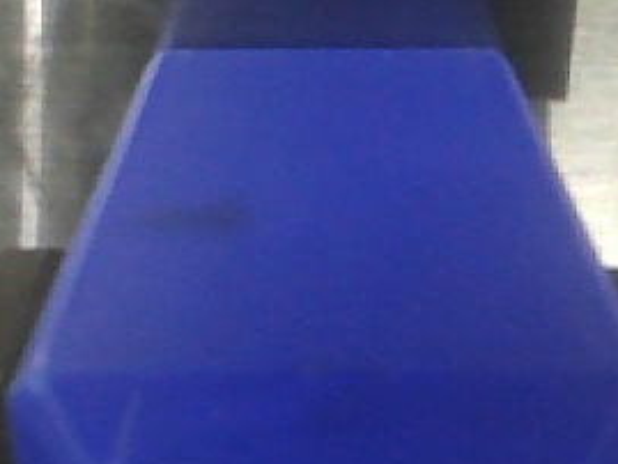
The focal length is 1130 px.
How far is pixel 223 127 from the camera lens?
4.42 inches

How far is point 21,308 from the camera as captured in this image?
0.102 metres

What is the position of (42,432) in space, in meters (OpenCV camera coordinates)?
(-0.017, 0.013, 0.076)

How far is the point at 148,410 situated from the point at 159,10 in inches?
2.63

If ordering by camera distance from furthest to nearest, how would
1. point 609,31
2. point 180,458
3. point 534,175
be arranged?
point 609,31
point 534,175
point 180,458

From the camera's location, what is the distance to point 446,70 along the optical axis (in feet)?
0.415

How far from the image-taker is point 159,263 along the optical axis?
0.289 feet

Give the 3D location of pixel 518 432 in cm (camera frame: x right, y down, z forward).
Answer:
(1.3, 1.3, 7.5)

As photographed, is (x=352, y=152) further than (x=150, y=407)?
Yes

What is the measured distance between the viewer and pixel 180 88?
0.400 ft

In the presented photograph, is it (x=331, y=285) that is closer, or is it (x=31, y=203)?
(x=331, y=285)

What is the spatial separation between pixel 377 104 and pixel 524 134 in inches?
0.64

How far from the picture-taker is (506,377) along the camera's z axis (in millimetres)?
77

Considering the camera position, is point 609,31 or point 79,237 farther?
point 609,31

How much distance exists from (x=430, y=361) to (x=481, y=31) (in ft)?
0.207

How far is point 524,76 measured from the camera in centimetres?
13.5

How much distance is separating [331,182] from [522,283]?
0.022 m

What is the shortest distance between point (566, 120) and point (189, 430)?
80 millimetres

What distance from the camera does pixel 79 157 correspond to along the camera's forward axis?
0.139 meters

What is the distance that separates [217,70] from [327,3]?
0.016 metres

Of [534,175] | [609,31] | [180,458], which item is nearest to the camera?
[180,458]

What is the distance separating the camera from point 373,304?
84mm

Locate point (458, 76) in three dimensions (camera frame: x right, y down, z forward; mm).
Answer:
(16, -17, 124)
